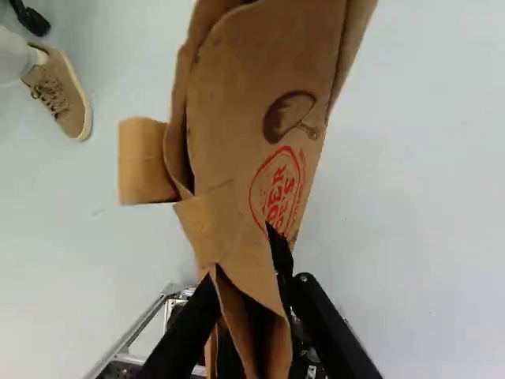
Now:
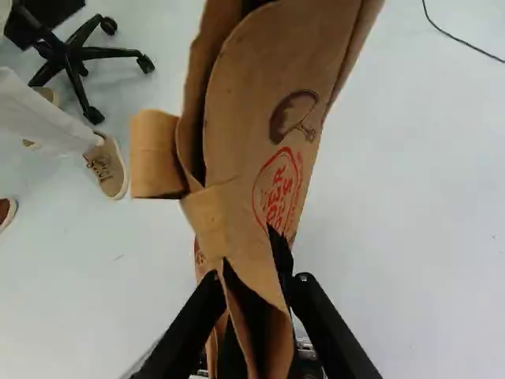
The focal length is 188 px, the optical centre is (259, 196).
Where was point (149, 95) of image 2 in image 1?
out of view
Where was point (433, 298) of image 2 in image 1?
[466, 266]
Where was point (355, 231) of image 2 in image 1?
[387, 187]
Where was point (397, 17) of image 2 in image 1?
out of view
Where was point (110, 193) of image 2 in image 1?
[71, 132]
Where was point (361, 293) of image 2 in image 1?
[383, 258]
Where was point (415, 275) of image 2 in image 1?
[451, 240]
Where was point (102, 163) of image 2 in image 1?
[51, 91]
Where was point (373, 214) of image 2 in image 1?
[415, 164]
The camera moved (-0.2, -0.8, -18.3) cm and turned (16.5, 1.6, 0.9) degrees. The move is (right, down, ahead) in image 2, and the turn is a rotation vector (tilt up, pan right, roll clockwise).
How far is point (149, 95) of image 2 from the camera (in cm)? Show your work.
In image 1: out of view, so can't triangulate
Depth by eye ≈ 96.9 cm
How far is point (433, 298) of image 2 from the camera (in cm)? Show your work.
In image 1: (466, 266)
Lens distortion: too large to triangulate
Depth by eye ≈ 72.5 cm
